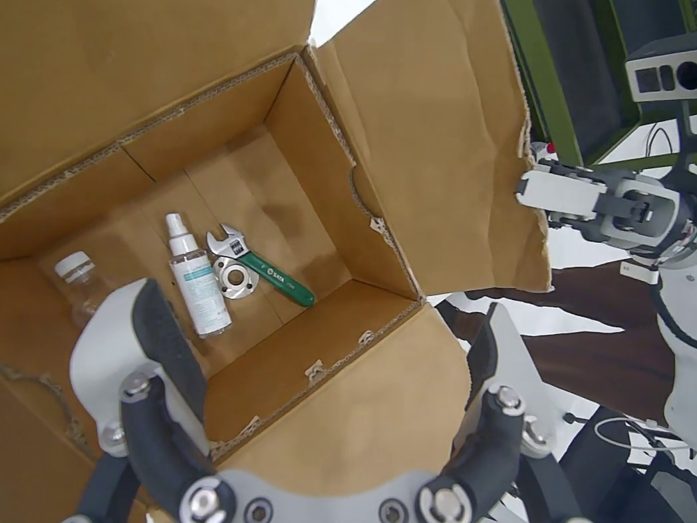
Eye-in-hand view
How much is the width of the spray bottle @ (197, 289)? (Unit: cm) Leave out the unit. 4.1
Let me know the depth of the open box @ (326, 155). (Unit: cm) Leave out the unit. 28.8
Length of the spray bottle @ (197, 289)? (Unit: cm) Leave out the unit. 13.8
